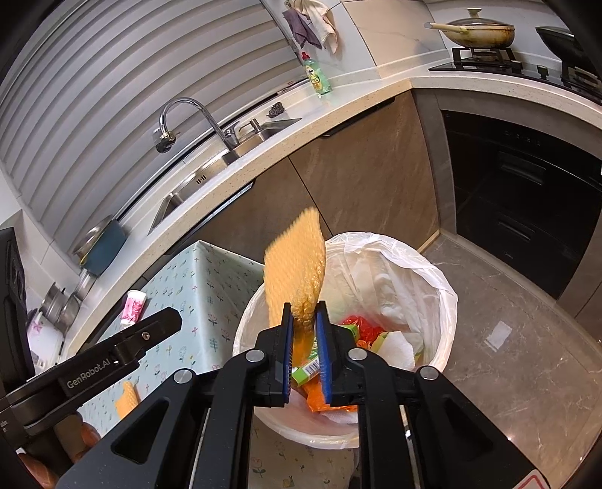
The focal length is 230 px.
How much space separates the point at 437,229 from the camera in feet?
3.291

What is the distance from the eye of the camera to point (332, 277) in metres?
0.346

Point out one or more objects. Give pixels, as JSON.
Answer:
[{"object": "foam net", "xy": [295, 273]}]

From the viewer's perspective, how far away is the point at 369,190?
71.1cm

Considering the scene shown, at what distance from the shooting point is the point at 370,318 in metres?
0.389

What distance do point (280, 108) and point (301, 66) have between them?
33.9cm

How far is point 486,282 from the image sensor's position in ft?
2.512

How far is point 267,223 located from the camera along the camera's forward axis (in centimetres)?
61.9

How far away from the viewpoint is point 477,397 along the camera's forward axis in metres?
0.517

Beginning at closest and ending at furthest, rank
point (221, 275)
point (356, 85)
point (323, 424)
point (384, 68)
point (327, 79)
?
1. point (323, 424)
2. point (221, 275)
3. point (384, 68)
4. point (356, 85)
5. point (327, 79)

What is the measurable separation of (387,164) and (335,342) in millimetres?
734

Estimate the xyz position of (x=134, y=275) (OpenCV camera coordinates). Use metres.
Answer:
(-0.445, 0.059, 0.501)

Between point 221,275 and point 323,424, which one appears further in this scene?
point 221,275

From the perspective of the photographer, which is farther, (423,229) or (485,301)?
(423,229)

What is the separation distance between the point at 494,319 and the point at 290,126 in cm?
100.1

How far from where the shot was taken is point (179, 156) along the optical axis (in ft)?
3.019

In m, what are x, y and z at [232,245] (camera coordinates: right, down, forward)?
(-0.186, -0.022, 0.604)

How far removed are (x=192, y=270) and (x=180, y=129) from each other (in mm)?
833
